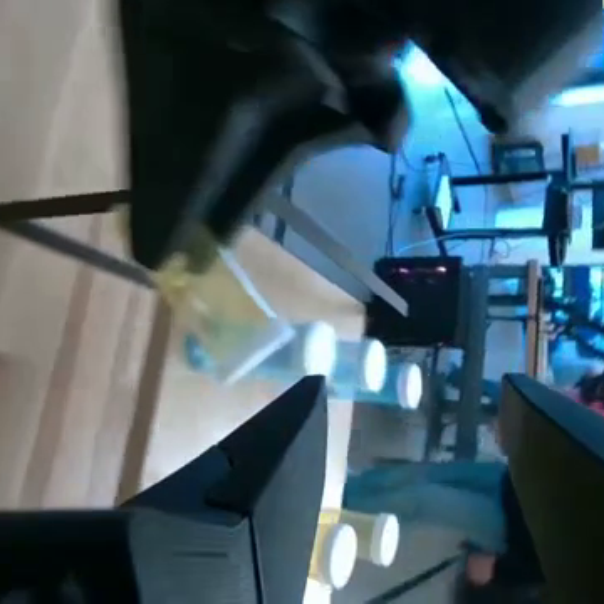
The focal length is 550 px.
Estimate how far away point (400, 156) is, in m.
3.364
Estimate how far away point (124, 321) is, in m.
0.392
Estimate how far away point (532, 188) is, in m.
4.062
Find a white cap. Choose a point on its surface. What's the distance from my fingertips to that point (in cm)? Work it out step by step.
Where the fingertips would meet: pixel (425, 395), depth ~ 10.9 cm
White cap: pixel (388, 531), depth ~ 29.9 cm
Forward = object depth - fingertip depth = 29.9 - 10.9 = 19.0 cm
Right of the fingertips ~ -0.2 cm
Down from the fingertips ~ 10.7 cm
Straight-line distance = sqrt(forward**2 + right**2 + down**2) = sqrt(19.0**2 + (-0.2)**2 + 10.7**2) = 21.8 cm
